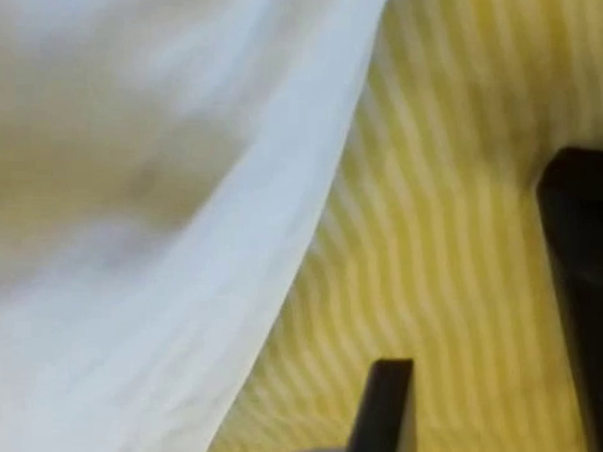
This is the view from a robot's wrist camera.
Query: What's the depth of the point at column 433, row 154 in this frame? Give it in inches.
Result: Maybe 9.5 in.
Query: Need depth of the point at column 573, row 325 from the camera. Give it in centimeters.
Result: 24.8 cm.
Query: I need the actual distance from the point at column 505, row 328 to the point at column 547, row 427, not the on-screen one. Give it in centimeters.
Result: It's about 4.9 cm.
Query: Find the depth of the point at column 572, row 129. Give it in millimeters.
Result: About 219 mm.
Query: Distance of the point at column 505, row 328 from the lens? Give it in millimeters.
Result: The depth is 277 mm.
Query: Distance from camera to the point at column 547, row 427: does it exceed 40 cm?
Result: no
